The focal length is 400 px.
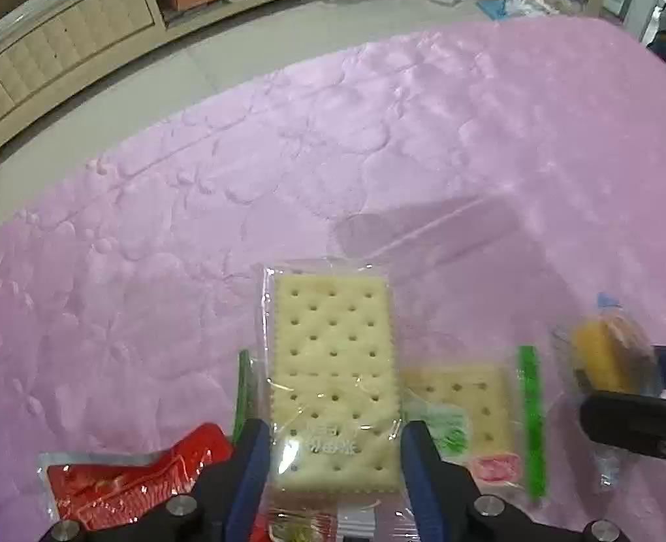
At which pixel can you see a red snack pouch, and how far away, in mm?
(118, 481), 132 mm

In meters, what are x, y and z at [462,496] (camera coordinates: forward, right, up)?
(0.071, 0.028, -0.046)

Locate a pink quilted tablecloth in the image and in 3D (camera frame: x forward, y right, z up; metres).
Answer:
[458, 148], at (0.225, 0.074, 0.075)

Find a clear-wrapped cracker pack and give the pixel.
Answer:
[333, 376]

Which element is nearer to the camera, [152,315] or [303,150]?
[152,315]

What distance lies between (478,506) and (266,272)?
148 millimetres

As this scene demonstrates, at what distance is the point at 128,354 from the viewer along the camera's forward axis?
17.7 centimetres

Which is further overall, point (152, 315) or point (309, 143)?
point (309, 143)

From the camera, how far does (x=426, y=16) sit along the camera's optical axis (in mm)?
1164

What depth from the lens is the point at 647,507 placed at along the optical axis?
0.119 metres

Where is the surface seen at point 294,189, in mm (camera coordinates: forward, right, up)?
(216, -21, 45)

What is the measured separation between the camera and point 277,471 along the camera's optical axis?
10.1 cm

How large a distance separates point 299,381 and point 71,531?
76mm

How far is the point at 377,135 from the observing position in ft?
0.765

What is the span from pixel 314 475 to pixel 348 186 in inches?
6.06

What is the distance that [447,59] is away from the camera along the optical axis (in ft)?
0.901

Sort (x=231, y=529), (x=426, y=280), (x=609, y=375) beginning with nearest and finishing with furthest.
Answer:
(x=231, y=529) < (x=609, y=375) < (x=426, y=280)

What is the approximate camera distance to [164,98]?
3.329ft

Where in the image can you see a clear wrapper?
(604, 354)

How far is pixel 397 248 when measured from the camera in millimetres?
194

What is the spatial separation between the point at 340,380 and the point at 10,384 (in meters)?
0.203
